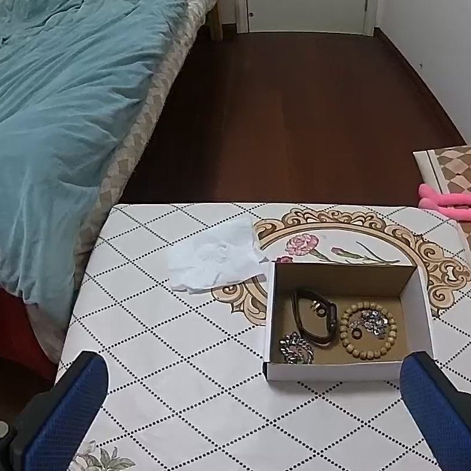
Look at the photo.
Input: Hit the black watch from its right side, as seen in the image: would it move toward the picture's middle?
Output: yes
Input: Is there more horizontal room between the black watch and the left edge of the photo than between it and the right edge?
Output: yes
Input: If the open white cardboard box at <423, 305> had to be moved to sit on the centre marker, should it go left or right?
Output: left
